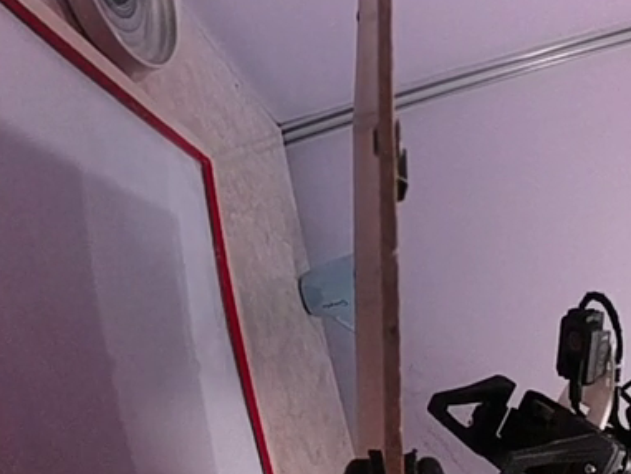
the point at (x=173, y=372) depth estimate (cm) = 40.1
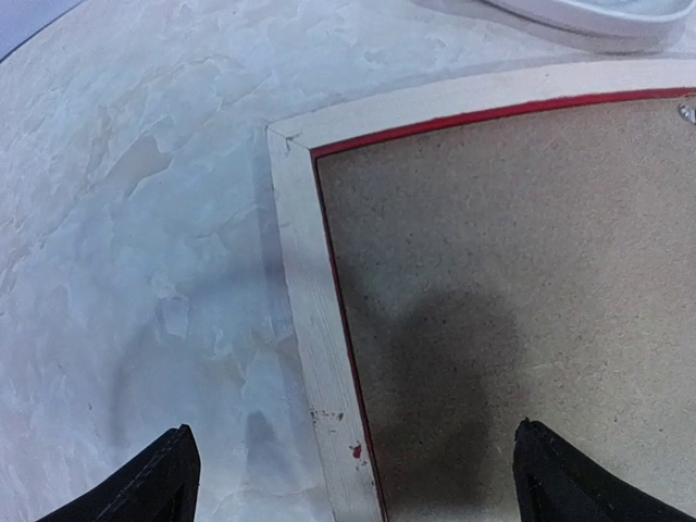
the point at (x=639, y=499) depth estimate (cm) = 4.8
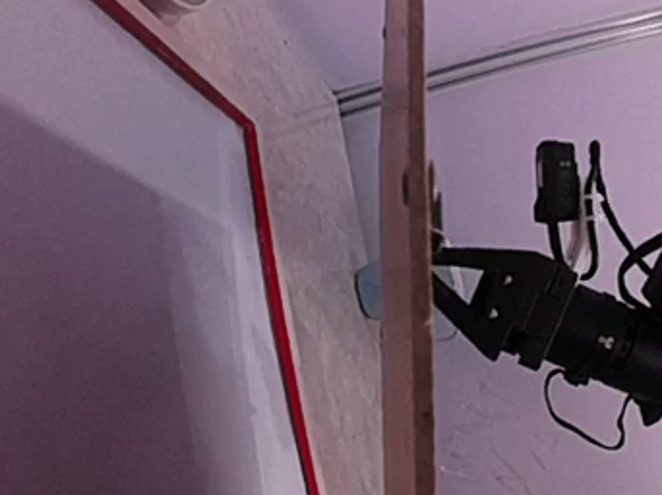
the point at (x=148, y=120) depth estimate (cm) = 39.1
